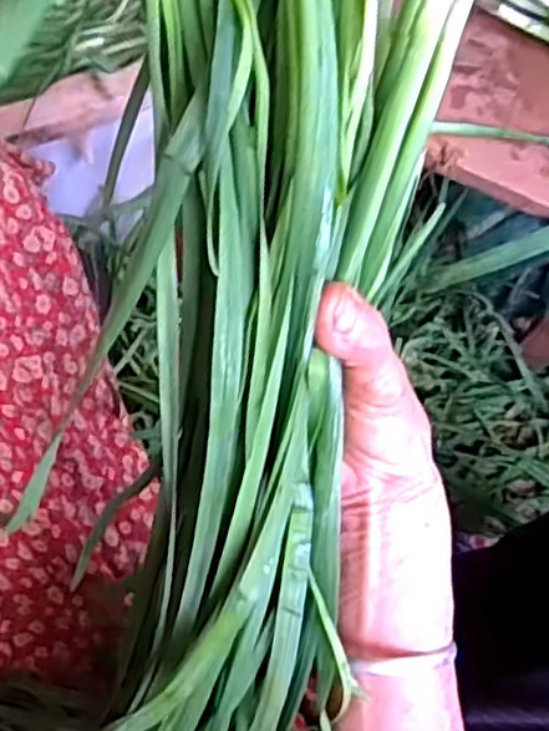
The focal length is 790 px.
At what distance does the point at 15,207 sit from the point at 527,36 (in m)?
0.351

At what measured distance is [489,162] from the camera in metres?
0.512

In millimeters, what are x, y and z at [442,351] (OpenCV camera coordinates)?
(161, -13, 823)

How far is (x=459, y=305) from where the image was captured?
0.840 m

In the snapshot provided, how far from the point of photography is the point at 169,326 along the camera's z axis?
266 mm

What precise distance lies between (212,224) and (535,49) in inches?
15.30

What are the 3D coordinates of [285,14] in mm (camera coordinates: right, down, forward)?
(2, -108, 249)

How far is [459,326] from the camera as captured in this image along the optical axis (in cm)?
83.5

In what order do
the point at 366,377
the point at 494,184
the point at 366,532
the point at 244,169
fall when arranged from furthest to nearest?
the point at 494,184 > the point at 366,532 > the point at 366,377 > the point at 244,169

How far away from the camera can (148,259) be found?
25.8cm

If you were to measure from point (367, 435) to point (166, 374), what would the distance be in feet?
0.286

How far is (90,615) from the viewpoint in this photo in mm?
449

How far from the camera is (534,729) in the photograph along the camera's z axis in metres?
0.406

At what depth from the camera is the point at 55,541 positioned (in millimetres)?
432

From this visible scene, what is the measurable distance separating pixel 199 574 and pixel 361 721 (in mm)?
108

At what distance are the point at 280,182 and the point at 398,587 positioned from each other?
17.8 cm

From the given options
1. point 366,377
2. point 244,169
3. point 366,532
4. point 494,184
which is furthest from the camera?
point 494,184

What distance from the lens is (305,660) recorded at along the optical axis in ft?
1.072

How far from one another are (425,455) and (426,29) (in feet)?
0.527

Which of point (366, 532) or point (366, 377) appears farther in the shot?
point (366, 532)

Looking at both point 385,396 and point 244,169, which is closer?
point 244,169

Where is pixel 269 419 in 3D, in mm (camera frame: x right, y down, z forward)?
(-3, 18, 268)
